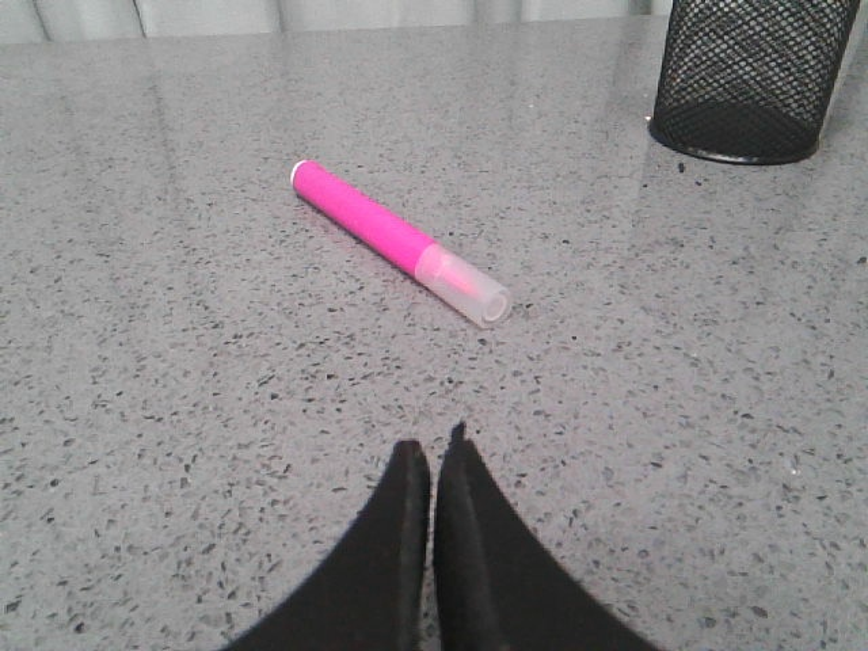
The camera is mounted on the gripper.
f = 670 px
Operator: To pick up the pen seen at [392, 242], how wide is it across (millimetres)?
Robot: 16mm
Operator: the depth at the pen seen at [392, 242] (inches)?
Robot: 9.7in
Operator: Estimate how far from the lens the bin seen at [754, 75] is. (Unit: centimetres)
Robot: 30.4cm
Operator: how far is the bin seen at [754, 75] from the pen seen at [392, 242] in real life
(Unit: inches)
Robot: 7.4in
